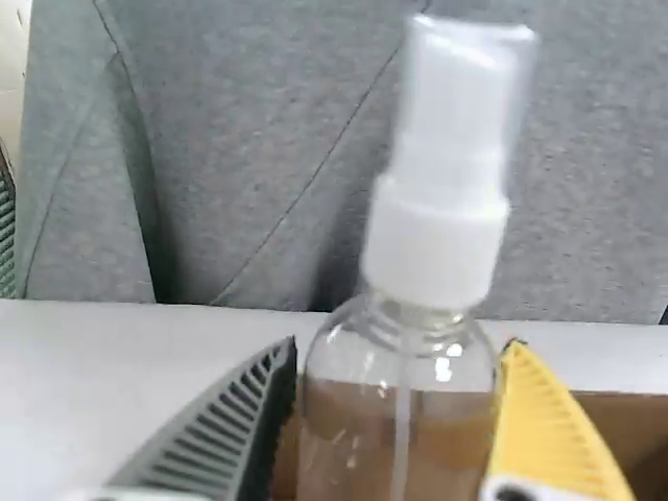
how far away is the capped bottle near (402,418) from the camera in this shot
About 9.2 cm
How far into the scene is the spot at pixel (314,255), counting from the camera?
About 25.2 cm
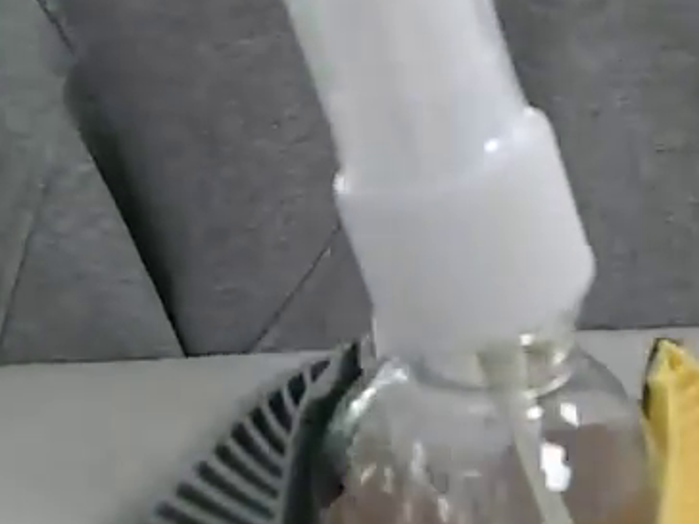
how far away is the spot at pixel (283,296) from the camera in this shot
About 38.7 cm
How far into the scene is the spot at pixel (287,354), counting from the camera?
About 39.1 cm
